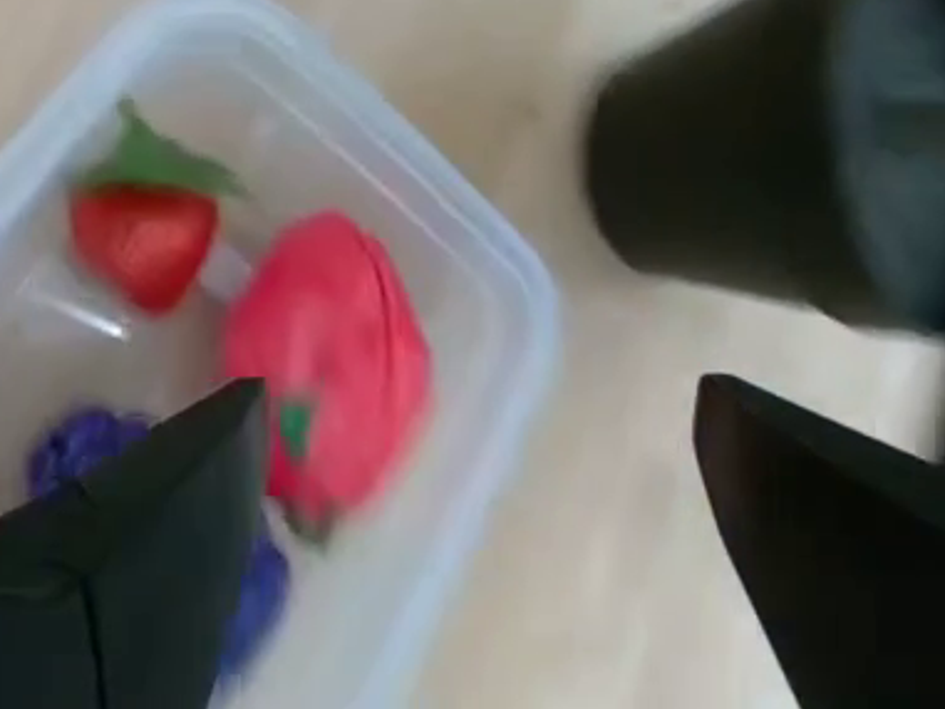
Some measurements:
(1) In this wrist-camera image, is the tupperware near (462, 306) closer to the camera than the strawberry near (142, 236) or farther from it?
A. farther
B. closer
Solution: A
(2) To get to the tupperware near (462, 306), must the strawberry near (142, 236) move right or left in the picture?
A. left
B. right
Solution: B
